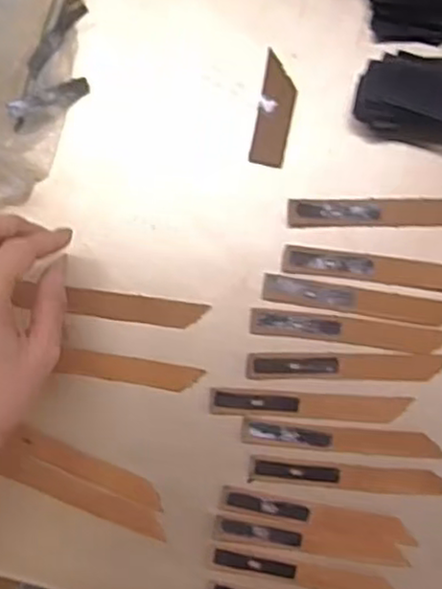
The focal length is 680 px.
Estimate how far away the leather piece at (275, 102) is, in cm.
43.0
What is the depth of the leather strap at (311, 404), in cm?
43.9
